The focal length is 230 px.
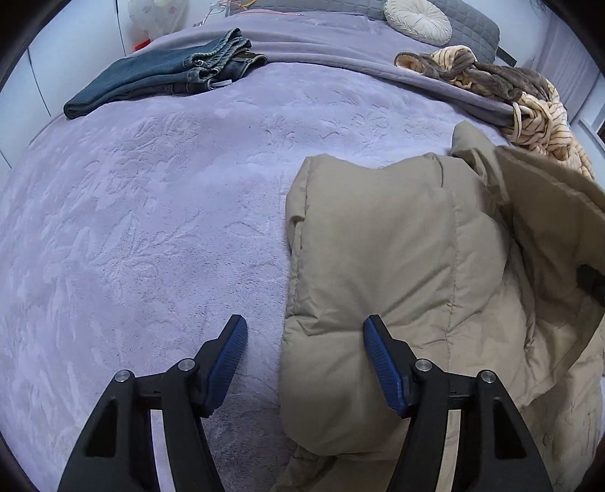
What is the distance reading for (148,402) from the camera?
57 millimetres

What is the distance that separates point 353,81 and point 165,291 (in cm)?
39.8

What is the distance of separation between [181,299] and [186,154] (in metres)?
0.127

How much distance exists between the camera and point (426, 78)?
0.311 metres

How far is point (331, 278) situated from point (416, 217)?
0.069 metres

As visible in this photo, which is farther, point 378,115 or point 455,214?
point 378,115

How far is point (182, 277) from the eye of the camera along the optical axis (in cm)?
12.9

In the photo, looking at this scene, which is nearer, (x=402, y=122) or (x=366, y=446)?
(x=366, y=446)

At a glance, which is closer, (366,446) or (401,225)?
(366,446)

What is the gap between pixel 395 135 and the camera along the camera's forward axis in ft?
0.759

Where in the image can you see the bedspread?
(151,211)

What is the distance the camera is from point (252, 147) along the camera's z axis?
0.599 ft

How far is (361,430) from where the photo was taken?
0.287 feet

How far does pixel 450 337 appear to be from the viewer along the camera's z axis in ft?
0.395

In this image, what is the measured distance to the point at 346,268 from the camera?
116 mm

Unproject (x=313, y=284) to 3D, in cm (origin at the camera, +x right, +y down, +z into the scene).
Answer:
(0.4, 1.2, 11.1)

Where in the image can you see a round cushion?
(418, 19)

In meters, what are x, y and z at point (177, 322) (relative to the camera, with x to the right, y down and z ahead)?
(-0.075, 0.037, 0.119)

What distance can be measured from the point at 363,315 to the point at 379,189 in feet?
0.254
